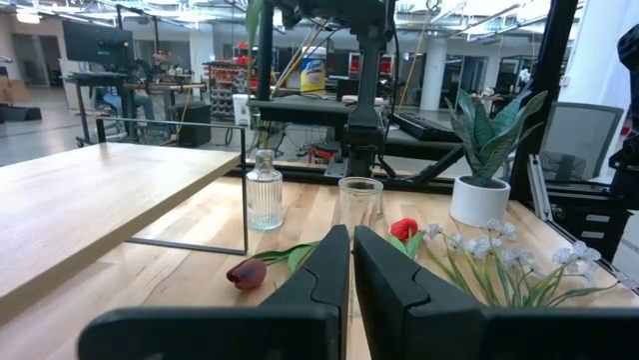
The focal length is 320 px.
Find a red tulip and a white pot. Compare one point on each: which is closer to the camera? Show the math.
Red tulip: at (247, 275), depth ~ 36.7 cm
White pot: at (480, 203), depth ~ 57.4 cm
Compare the depths: 36.7 < 57.4
Answer: red tulip
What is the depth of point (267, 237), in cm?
50.7
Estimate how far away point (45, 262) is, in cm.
17.5
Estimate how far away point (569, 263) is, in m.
0.440
